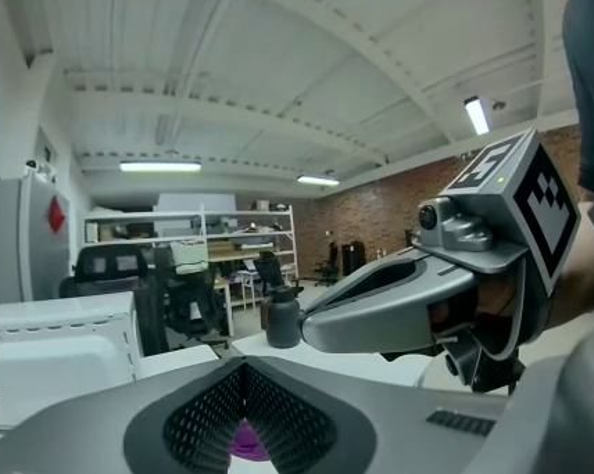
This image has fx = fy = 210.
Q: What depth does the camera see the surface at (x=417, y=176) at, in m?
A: 4.412 m
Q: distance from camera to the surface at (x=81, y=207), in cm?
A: 218.9 cm
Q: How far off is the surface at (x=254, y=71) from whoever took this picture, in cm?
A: 187.0 cm
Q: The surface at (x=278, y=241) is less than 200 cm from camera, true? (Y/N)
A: N
